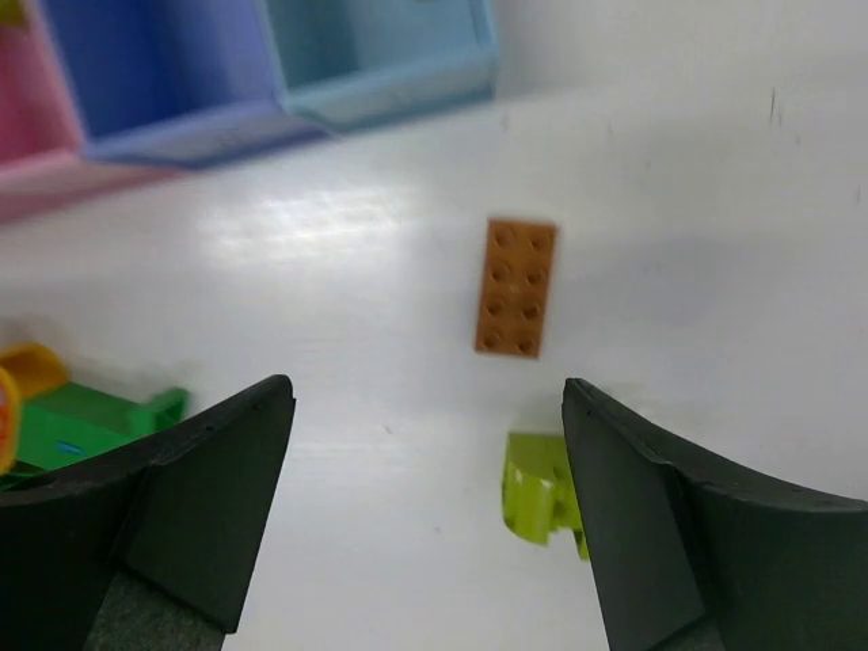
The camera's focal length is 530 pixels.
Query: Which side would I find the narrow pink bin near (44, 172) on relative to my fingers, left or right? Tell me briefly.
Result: Hmm, left.
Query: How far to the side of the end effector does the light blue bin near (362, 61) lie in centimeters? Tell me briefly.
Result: Probably 3.2cm left.
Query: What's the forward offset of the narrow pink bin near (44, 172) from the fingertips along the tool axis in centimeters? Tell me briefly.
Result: 8.2cm forward.
